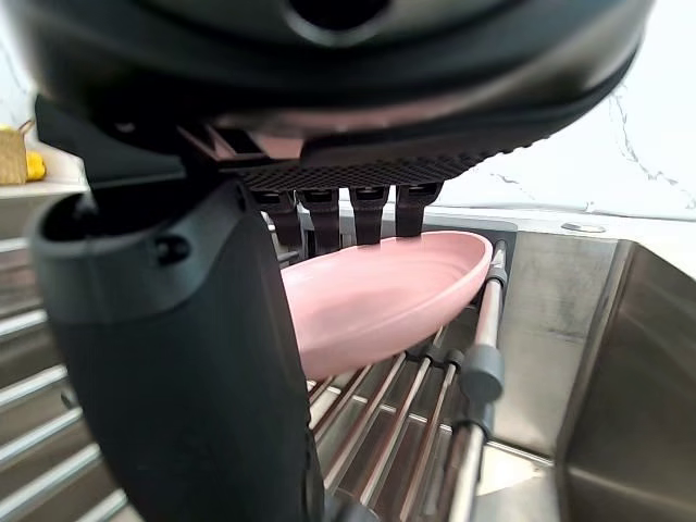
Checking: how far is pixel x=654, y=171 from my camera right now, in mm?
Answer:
About 302 millimeters.
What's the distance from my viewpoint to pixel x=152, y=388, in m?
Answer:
That's 0.048 meters.
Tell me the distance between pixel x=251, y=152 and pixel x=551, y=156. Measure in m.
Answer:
0.361 meters
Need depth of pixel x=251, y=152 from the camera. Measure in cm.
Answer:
Roughly 6.1 centimeters from the viewpoint.
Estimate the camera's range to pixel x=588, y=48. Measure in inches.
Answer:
I'd say 1.7 inches.
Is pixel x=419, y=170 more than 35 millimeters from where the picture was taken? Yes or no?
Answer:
yes
